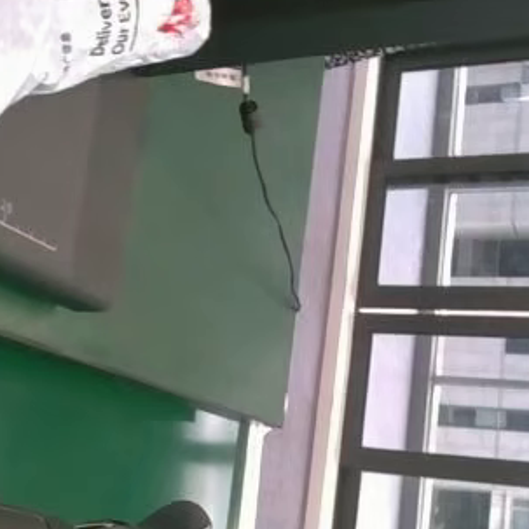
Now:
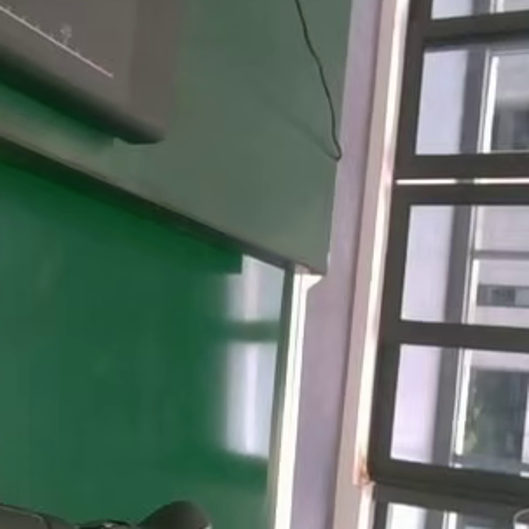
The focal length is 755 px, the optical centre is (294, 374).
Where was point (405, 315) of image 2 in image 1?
[367, 440]
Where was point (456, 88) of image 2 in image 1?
[417, 219]
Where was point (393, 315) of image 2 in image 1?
[355, 439]
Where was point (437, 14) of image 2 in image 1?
[398, 155]
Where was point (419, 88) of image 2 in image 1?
[381, 222]
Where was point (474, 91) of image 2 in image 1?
[434, 224]
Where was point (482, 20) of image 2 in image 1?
[441, 162]
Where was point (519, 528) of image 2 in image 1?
out of view
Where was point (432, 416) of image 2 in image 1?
out of view
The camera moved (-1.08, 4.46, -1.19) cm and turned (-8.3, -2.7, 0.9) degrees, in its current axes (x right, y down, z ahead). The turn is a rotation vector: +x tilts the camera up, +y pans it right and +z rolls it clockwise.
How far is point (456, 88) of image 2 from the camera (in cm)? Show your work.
Match in image 1: (417, 219)
Lens distortion: small
Corrected for the turn = (417, 219) rotated by (8.3, 2.7, -0.9) degrees = (456, 96)
Disparity in y = 96 - 88 = 8 px, too small to triangulate
Depth ~ 289.6 cm
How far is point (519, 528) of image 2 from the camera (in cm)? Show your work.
Match in image 1: out of view, so can't triangulate
Depth ~ 266.1 cm
